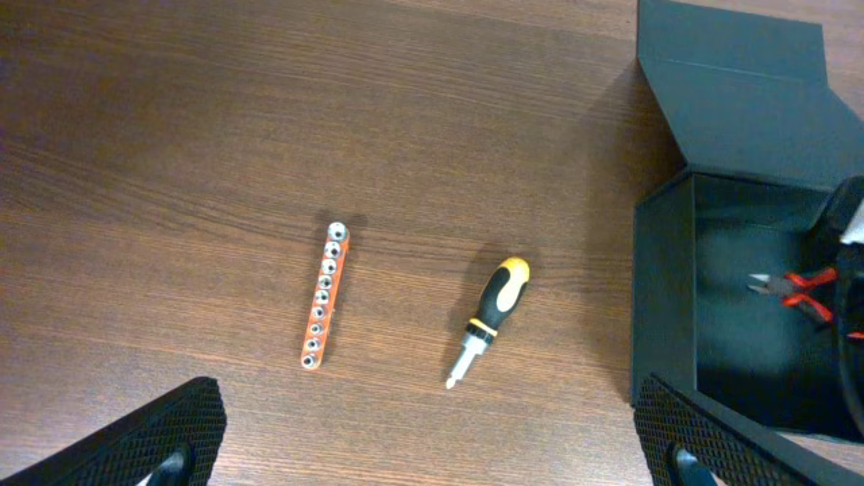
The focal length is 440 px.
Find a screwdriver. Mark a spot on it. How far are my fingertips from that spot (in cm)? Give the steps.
Where the fingertips would meet: pixel (429, 399), depth ~ 9.5 cm
Screwdriver: pixel (508, 281), depth ~ 35.5 cm
Forward = object depth - fingertip depth = 35.5 - 9.5 = 26.0 cm
Right of the fingertips ~ 6.1 cm
Down from the fingertips ~ -0.3 cm
Total distance = sqrt(forward**2 + right**2 + down**2) = sqrt(26.0**2 + 6.1**2 + (-0.3)**2) = 26.7 cm
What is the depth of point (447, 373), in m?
0.36
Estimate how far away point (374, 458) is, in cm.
34.3
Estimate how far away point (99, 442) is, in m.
0.07
